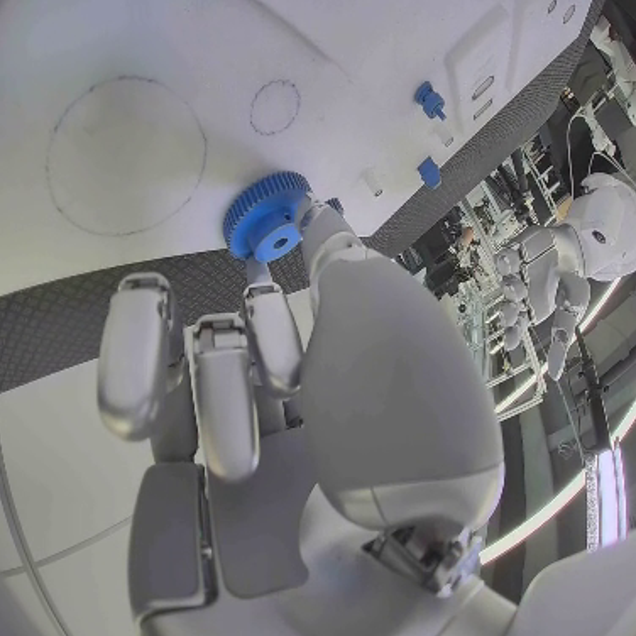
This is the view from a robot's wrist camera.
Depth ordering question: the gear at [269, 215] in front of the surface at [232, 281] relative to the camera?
Yes.

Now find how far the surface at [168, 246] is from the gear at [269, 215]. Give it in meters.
Estimated: 0.063 meters.

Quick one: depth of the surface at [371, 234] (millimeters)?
It's 336 millimeters away.

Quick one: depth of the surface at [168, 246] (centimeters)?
Maybe 11.5 centimeters.

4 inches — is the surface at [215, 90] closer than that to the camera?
Yes.

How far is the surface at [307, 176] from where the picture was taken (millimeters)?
135 millimeters or so.

